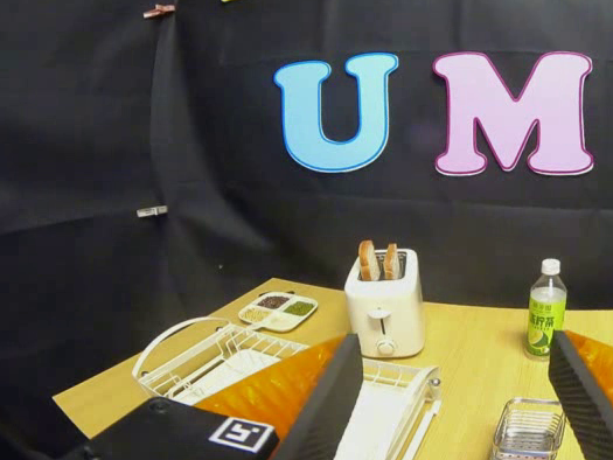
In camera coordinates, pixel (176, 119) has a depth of 112 centimetres.
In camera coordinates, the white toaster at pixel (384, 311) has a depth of 59 centimetres.
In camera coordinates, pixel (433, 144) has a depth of 76 centimetres.
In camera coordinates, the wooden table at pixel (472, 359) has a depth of 59 centimetres.
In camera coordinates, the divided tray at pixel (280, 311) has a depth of 85 centimetres.
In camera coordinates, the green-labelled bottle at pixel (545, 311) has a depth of 48 centimetres.
